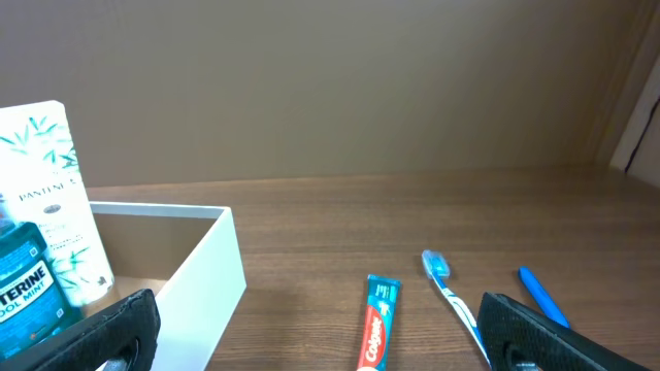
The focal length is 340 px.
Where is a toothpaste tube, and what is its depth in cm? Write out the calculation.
Position in the image: (384, 287)
Endpoints: (365, 322), (391, 326)
Span in pixels = √((391 − 365)² + (326 − 322)²) = 26 px
Actual span ≈ 2.4 cm
Distance = focal length × actual span ÷ span in pixels = 340 × 2.4 ÷ 26 = 31.4 cm
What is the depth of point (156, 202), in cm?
56.7
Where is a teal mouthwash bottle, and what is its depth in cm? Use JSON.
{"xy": [37, 313], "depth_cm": 26.3}
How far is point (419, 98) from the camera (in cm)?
57.2
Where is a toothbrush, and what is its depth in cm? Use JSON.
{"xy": [436, 267], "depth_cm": 37.2}
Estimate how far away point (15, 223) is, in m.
0.268
